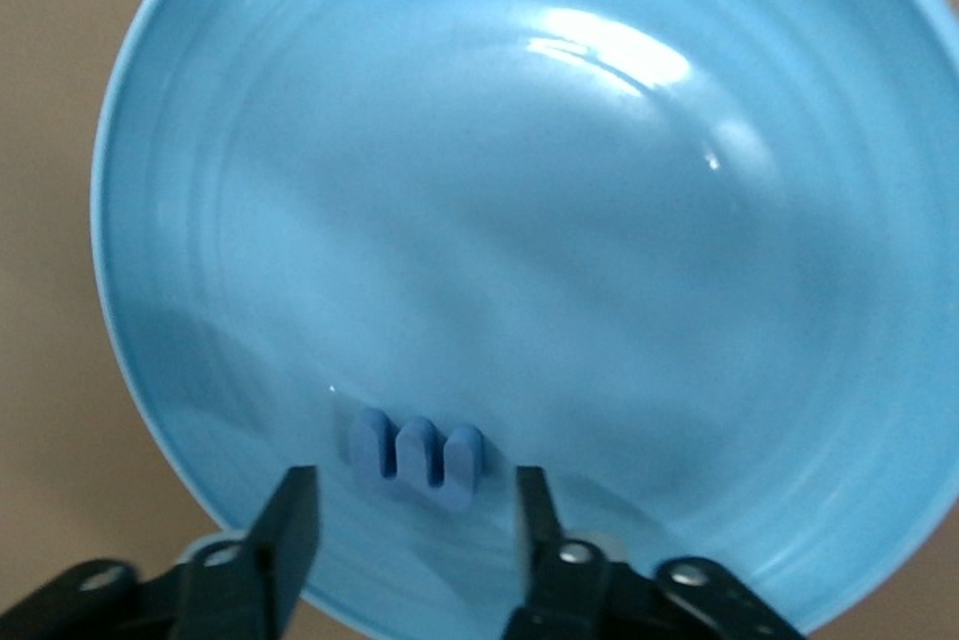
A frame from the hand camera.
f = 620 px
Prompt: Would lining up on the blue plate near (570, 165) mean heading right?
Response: Yep.

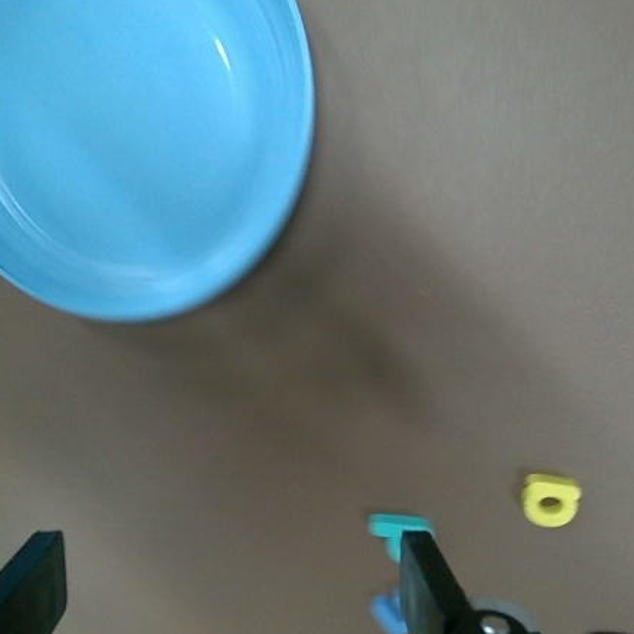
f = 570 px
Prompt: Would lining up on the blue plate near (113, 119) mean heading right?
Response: Nope.

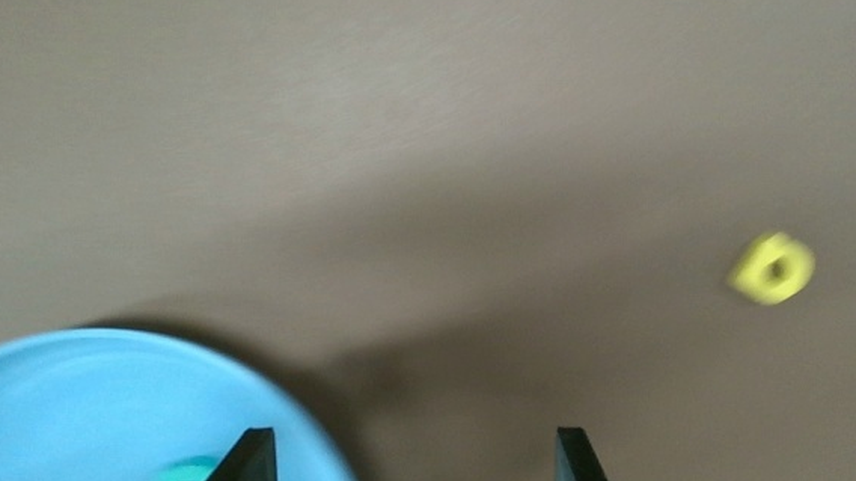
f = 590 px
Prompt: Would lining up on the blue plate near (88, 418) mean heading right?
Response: Nope.

